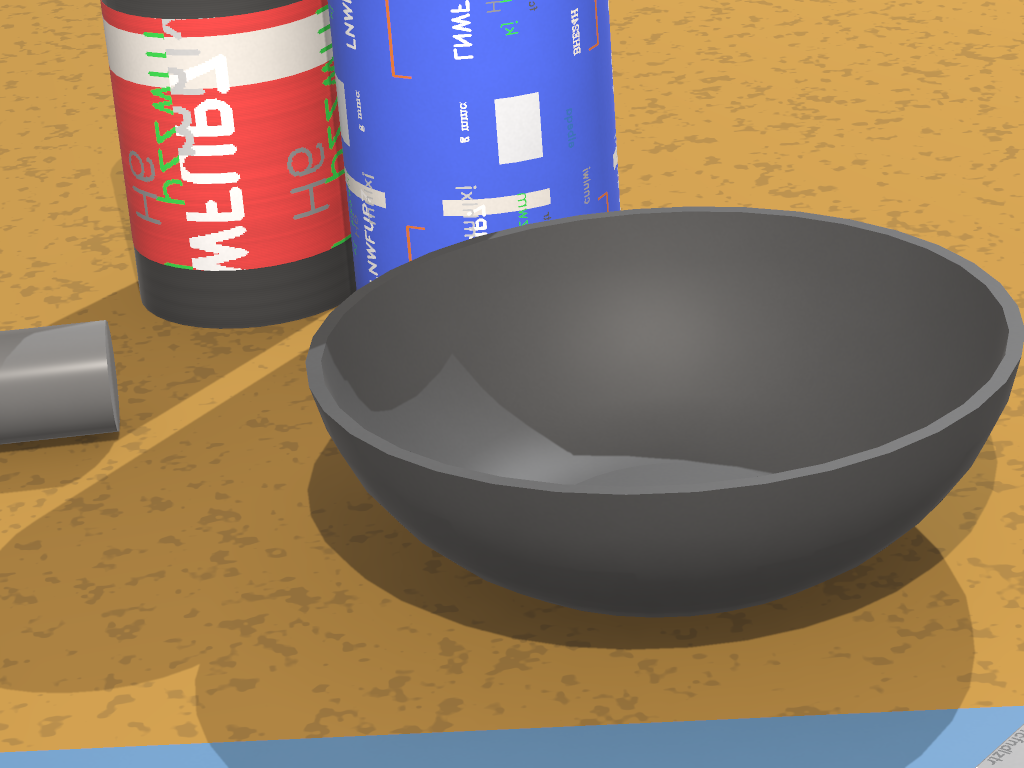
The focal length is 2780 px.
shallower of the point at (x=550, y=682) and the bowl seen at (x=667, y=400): the point at (x=550, y=682)
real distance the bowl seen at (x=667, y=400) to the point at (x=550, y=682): 101 millimetres
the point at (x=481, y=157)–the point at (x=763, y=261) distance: 68 millimetres
